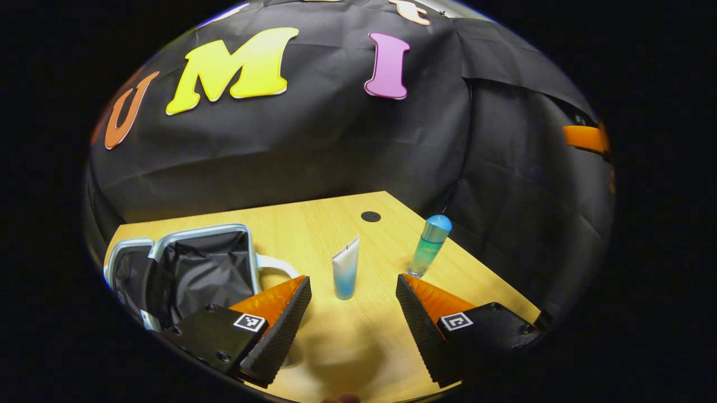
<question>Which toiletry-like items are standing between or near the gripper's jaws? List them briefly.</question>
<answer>a white and blue tube, a teal bottle</answer>
<question>What's the depth to the round black hole cover near 370,216?</question>
<answer>18.5 inches.</answer>
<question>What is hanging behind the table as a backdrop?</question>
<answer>black sheeting with colourful letters</answer>
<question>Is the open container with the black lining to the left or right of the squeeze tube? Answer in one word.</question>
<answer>left</answer>
<question>How far does the camera sit from the blue cap near 439,223?</question>
<answer>8.2 inches.</answer>
<question>Work out how far the wooden table near 313,224 is from the camera's viewpoint.</question>
<answer>16.3 inches.</answer>
<question>depth from camera for the point at 265,276</question>
<answer>10.3 inches.</answer>
